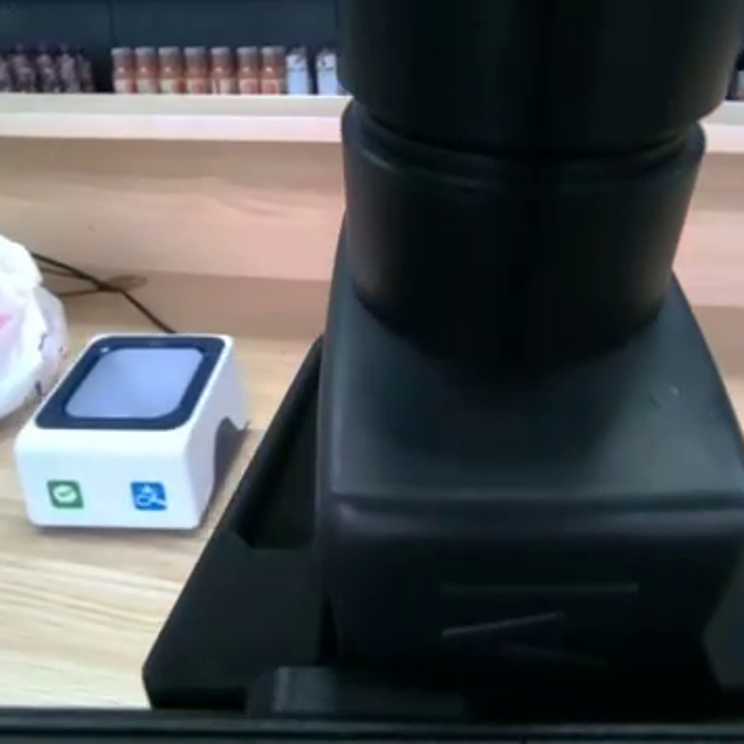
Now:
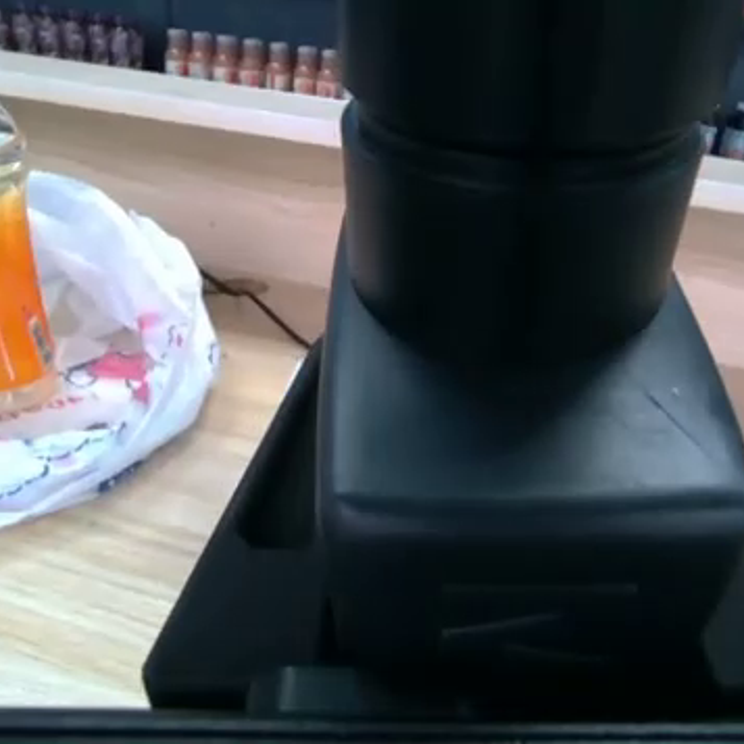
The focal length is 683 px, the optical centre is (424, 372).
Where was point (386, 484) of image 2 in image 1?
on the gripper
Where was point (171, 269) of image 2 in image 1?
[12, 273]
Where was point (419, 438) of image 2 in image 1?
on the gripper
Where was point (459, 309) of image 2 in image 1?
on the gripper
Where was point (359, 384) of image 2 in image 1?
on the gripper
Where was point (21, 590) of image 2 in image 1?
out of view
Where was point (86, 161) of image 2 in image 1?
out of view
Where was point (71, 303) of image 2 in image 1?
out of view
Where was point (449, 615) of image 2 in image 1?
on the gripper
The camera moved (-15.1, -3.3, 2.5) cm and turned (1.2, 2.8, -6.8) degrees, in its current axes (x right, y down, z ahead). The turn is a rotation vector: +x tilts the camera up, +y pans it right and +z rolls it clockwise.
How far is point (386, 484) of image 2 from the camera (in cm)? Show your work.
Same point in image 1: it moves with the camera, so can't triangulate
Estimated depth ~ 5.6 cm
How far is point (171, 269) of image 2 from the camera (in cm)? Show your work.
Same point in image 1: (12, 273)
Lens distortion: small
Corrected for the turn = (12, 273) rotated by (-1.2, -2.8, 6.8) degrees = (-19, 233)
Disparity in x = -19 - 171 = -190 px
Pixels from centre = -19 - 424 = -443 px
Depth = (focal length * move right - pixels from centre * move ahead) / disparity = (683 * (-15.1) - (-443) * 2.5) / (-190) = (-10313.3 - (-1107.5)) / (-190) = -9205.8 / (-190) = 48.5 cm
